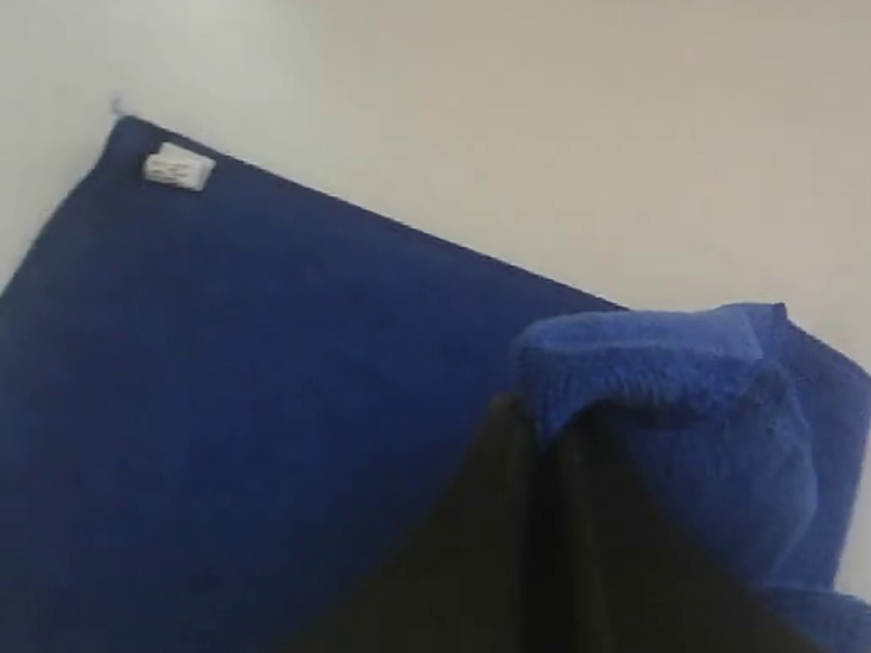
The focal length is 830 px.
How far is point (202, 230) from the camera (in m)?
0.393
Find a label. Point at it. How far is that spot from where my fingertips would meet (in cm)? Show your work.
Where the fingertips would meet: pixel (535, 470), depth ≈ 12.0 cm
Label: pixel (178, 171), depth ≈ 40.8 cm
Ahead = object depth - fingertip depth = 40.8 - 12.0 = 28.8 cm
Right of the fingertips ≈ -17.5 cm
Down from the fingertips ≈ -7.0 cm
Straight-line distance = √(ahead² + right² + down²) = √(28.8² + (-17.5)² + (-7.0)²) = 34.4 cm
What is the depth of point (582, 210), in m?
0.402
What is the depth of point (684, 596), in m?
0.071
